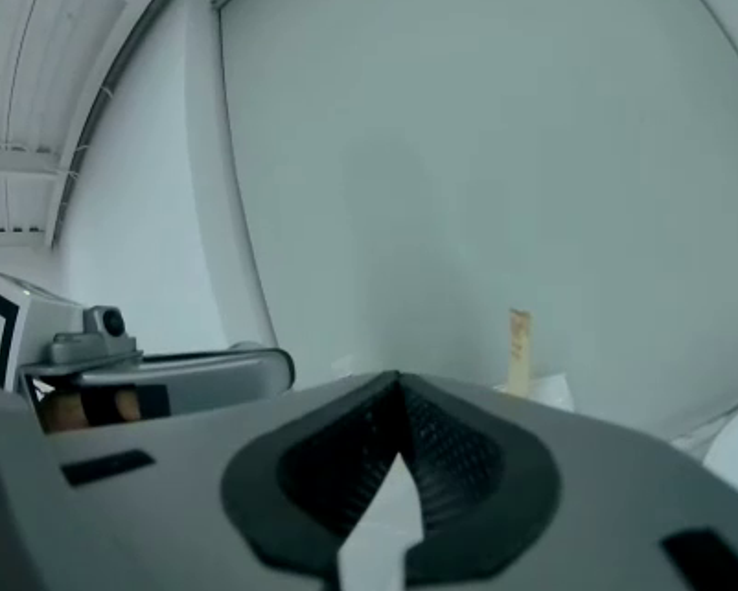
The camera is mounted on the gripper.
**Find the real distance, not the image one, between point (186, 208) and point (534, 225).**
Just about 0.921 metres.

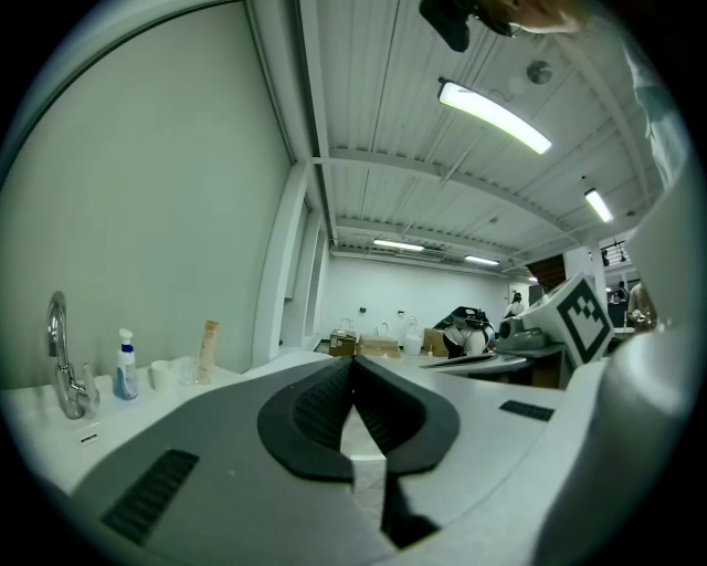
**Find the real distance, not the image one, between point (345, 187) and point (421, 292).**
Just about 2.932 metres.

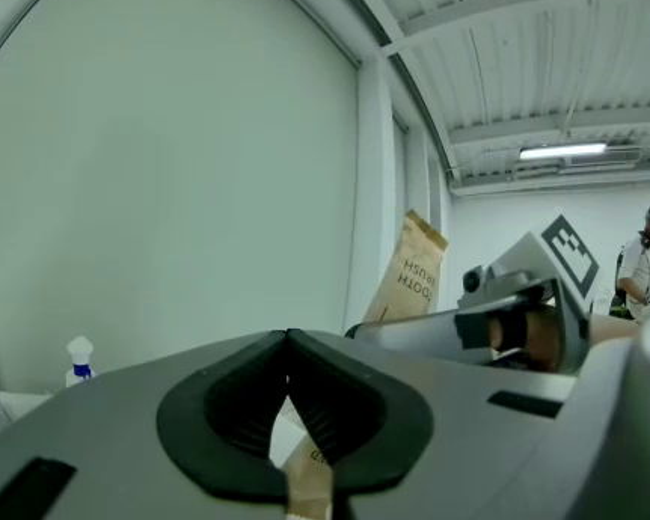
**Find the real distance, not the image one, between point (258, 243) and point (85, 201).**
Just about 0.478 metres.

